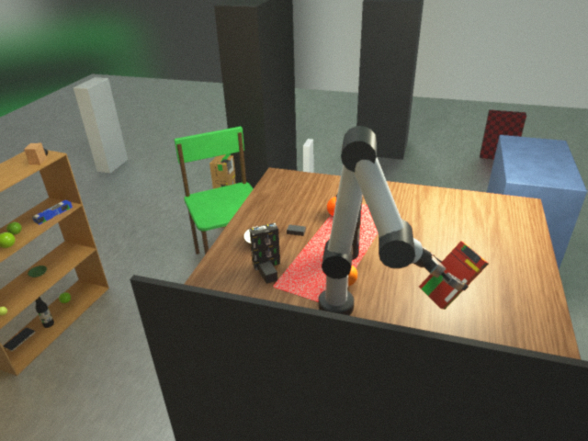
Operator: camera to the surface at (384, 375) longer than camera to the surface at (240, 285)? Yes or no?
Robot: no
Operator: camera to the surface at (375, 143) longer than camera to the surface at (258, 269)? Yes or no?
Robot: no
Operator: camera to the box located at (265, 244) longer than camera to the surface at (177, 142)? Yes or no?
Robot: no
Operator: Distance of the surface at (513, 435) from the lens (metres)?
Robot: Approximately 1.20 m.
Operator: Checking: how far is the surface at (267, 344) from my camera right now (metres)?
Robot: I'd estimate 1.28 m.
